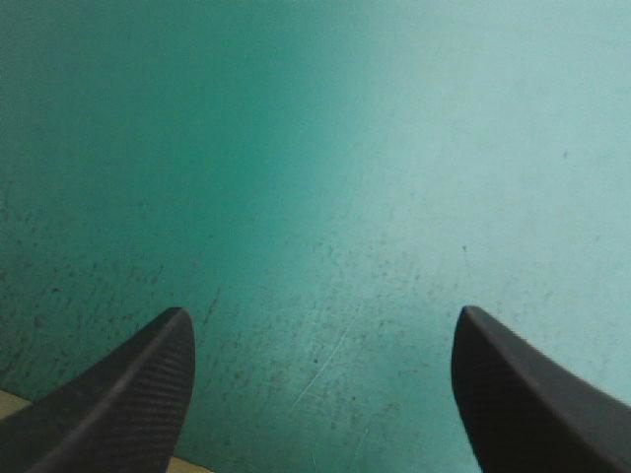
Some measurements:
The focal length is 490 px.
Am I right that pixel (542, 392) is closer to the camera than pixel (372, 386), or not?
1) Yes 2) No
1
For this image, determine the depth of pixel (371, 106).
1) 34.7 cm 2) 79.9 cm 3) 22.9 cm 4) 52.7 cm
1
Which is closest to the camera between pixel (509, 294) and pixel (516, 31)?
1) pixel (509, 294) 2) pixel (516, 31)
1
